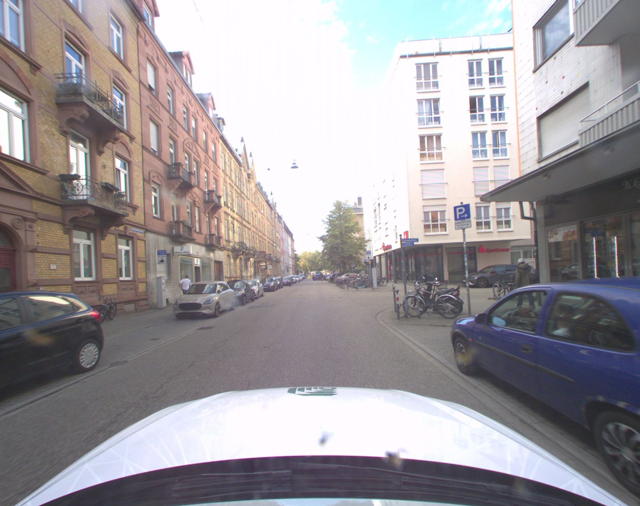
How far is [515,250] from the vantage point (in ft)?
87.1

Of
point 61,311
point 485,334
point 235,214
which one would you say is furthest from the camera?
point 235,214

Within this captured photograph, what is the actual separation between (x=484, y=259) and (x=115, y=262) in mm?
26384

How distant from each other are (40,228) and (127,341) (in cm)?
525

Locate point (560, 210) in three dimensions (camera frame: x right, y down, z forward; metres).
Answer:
(7.19, -1.23, 9.46)

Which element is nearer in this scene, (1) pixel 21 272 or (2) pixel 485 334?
(2) pixel 485 334

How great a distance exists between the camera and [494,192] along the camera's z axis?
9287mm

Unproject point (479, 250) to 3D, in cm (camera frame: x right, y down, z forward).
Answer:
(1338, -16, 2605)

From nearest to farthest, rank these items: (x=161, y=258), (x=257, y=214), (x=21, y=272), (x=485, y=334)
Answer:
(x=485, y=334) < (x=21, y=272) < (x=161, y=258) < (x=257, y=214)

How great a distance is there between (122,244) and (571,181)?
17.6 metres

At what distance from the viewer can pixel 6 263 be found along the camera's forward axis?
8528 millimetres

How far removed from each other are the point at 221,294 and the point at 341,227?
3296cm

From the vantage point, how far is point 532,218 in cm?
1043

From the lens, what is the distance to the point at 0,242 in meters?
8.92

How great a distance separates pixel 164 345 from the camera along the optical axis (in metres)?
7.19

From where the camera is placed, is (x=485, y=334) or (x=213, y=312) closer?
(x=485, y=334)

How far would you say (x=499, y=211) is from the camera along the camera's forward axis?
78.6ft

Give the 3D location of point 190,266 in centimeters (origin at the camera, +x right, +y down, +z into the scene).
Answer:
(-940, 103, 2124)

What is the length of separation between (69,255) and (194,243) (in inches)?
438

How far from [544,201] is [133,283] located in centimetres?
1712

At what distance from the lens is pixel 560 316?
3.04 m

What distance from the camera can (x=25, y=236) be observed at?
29.2ft

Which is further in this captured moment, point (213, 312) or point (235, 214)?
point (235, 214)
